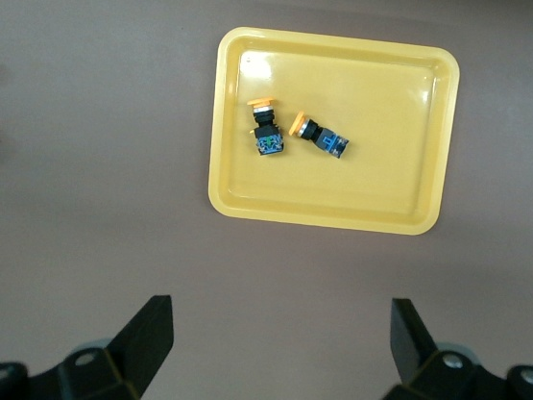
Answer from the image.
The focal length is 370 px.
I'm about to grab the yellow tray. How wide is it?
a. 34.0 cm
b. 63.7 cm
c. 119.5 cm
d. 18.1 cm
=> a
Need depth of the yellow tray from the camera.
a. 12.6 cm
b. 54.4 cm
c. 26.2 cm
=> b
